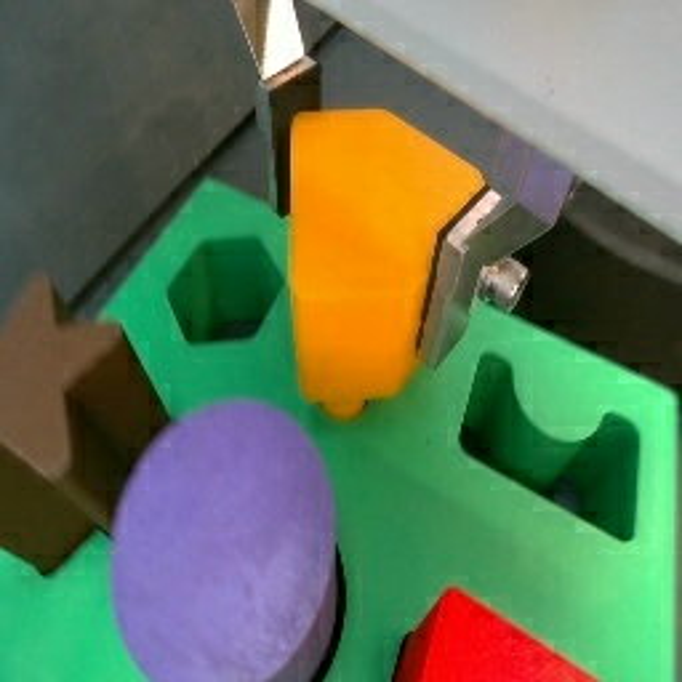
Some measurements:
Report the depth value at the point at (638, 352). Give it in millimeters. Number only.

210

Less than 80 mm from the camera: is that where the point at (257, 424) is? Write 1 for yes and 0 for no.

0

Quick one: depth of the point at (568, 590)? Give it in millimeters. Number only.

133

Can you estimate how far the point at (539, 211) is from the point at (568, 590)? Give it in millimeters. Number only.

93

Work out how far the point at (539, 211) is from the camera's viewpoint. Give it in millimeters. Number only.

99

